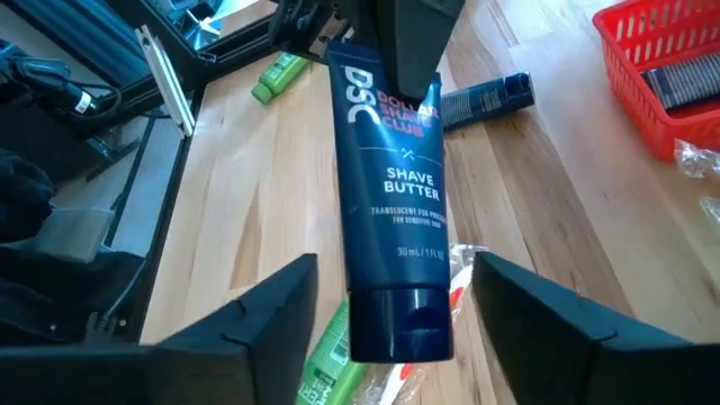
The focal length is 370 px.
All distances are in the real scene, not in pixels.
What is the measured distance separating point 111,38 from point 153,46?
2.36m

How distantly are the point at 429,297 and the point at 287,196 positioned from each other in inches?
11.26

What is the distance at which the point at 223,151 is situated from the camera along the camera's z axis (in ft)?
1.47

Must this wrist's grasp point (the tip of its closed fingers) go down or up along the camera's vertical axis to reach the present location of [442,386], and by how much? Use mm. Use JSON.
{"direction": "down", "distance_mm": 97}

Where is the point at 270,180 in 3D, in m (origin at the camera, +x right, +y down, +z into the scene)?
(-0.103, -0.024, 0.388)

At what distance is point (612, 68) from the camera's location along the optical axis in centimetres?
26.0

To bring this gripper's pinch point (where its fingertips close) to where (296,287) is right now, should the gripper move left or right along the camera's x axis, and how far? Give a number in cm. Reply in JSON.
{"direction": "left", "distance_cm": 2.6}

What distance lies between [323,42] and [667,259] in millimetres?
239

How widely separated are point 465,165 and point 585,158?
0.285 feet

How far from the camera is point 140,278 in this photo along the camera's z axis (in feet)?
1.26

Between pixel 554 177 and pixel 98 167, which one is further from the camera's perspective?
pixel 98 167

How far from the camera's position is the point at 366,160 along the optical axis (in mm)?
111

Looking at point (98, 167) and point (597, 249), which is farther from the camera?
point (98, 167)

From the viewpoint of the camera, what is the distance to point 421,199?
0.11 meters

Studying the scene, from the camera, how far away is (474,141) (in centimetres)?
31.1

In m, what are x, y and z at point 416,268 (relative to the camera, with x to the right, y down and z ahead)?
(0.014, 0.018, 0.101)

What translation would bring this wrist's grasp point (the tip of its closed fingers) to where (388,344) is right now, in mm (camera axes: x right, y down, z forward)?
(-5, 19, -14)

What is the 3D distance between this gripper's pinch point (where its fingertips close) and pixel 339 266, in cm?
19.9

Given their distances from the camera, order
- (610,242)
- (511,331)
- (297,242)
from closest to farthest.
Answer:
(511,331) < (610,242) < (297,242)

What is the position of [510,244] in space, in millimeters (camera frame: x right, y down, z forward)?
(100, 29, 256)

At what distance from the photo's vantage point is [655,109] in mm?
207

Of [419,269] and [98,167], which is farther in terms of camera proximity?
[98,167]

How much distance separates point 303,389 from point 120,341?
0.714ft

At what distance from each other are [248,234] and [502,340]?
1.022 feet

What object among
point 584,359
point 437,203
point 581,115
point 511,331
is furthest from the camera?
point 581,115

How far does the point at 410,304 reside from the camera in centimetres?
9.7

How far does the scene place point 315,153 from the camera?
15.00 inches
